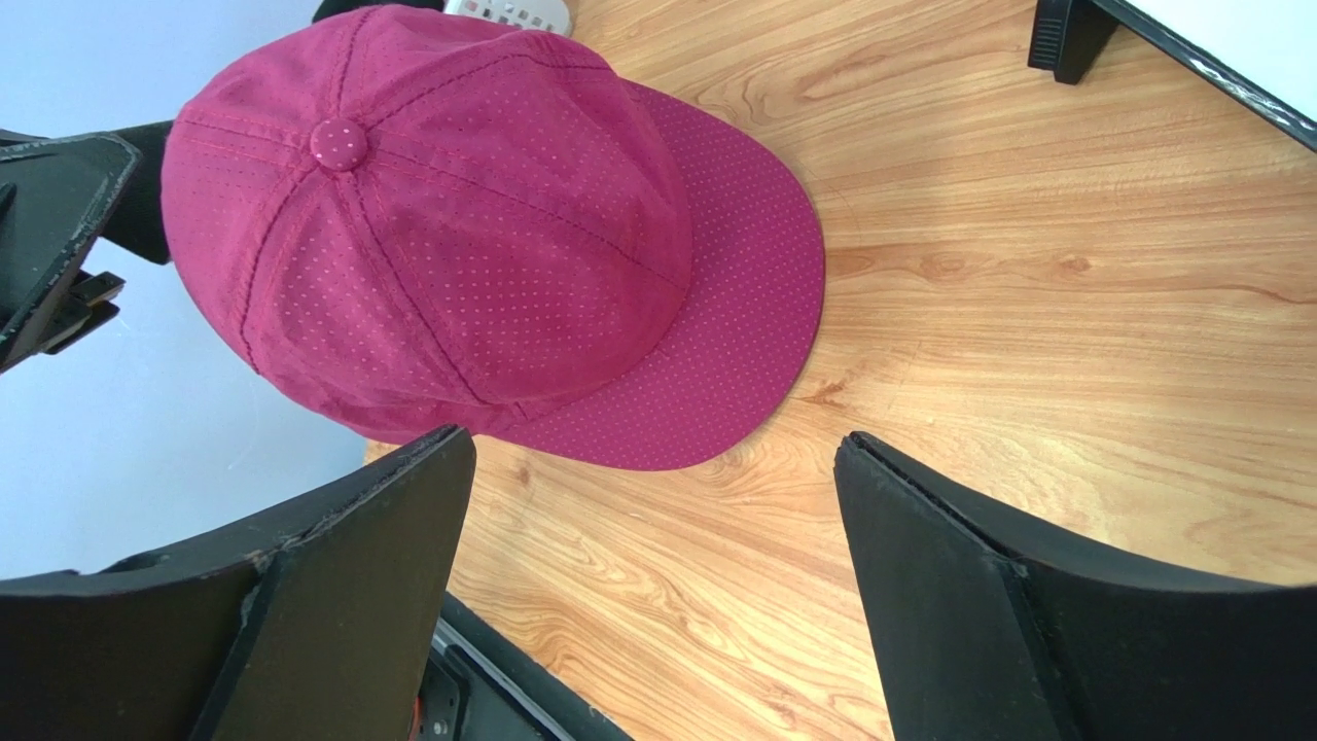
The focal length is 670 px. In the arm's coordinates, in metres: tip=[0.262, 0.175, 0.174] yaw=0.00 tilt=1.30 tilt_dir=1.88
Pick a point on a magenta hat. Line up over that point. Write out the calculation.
Magenta hat: at (496, 250)
Where the gripper would land: (964, 490)
Error right in the image ≈ -0.068 m
Error up in the image ≈ 0.071 m
Image right, in the arm's axes = (cos(yaw), sin(yaw)) = (cos(0.00), sin(0.00)) = (1.000, 0.000)
Image up, in the arm's axes = (-sin(yaw), cos(yaw)) = (0.000, 1.000)
Move = error right × image right + error up × image up = -0.068 × (1.000, 0.000) + 0.071 × (0.000, 1.000) = (-0.068, 0.071) m
Goal = tip + move = (0.262, 0.175) + (-0.068, 0.071) = (0.194, 0.246) m
Length of the move = √((-0.068)² + 0.071²) = 0.098 m
Already lined up (within 0.02 m)? 0.098 ≥ 0.02, so no
